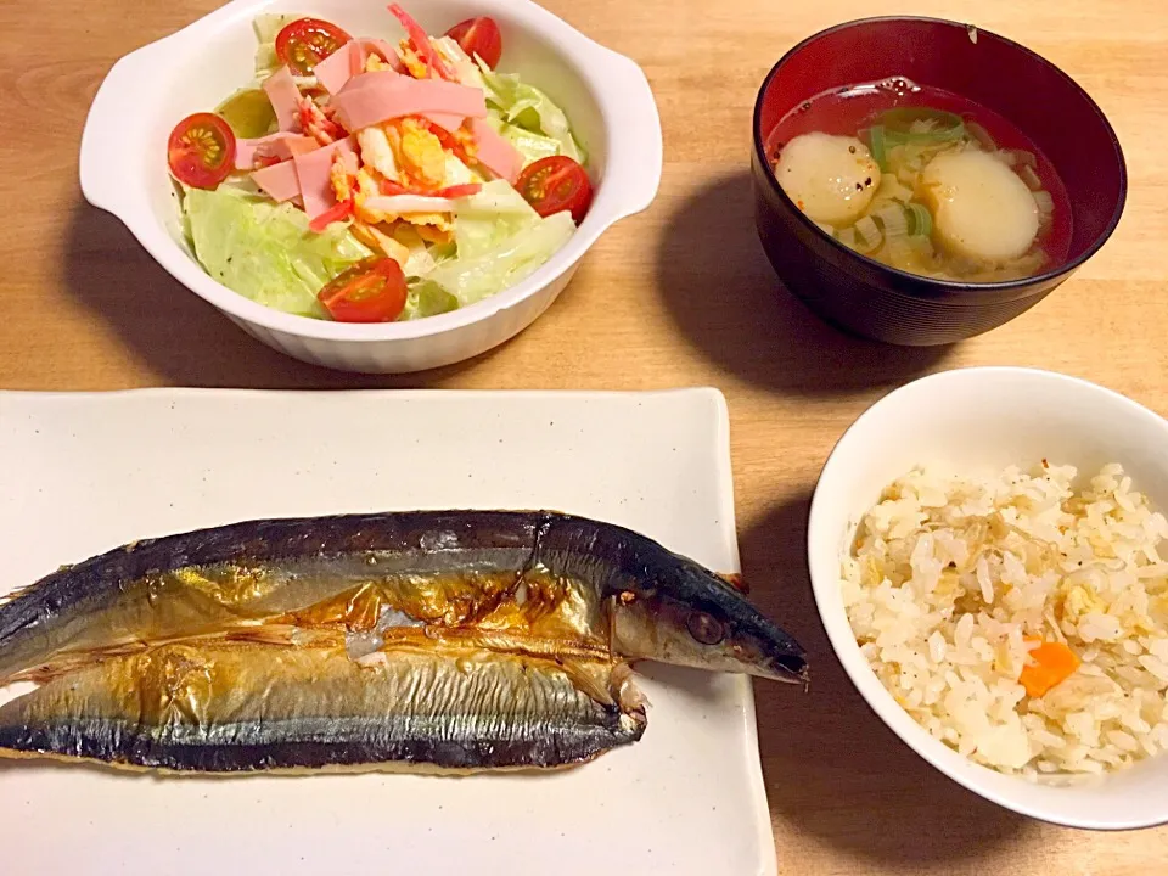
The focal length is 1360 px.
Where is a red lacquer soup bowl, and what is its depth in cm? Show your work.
Location: (977, 83)
Endpoints: (762, 240), (1098, 108)
Apparent span = sqrt((1098 - 762)^2 + (240 - 108)^2) = 361 px
True span: about 11.5 cm
Distance = focal length * true span / apparent span = 1360 * 11.5 / 361 = 43.3 cm
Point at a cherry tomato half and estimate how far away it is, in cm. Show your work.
Location: (366, 292)
Endpoints: (321, 303), (404, 281)
Apparent span = sqrt((404 - 321)^2 + (303 - 281)^2) = 86 px
True span: about 2.7 cm
Distance = focal length * true span / apparent span = 1360 * 2.7 / 86 = 42.7 cm
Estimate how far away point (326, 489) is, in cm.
41.4
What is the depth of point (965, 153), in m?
0.444
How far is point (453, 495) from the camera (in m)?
0.415
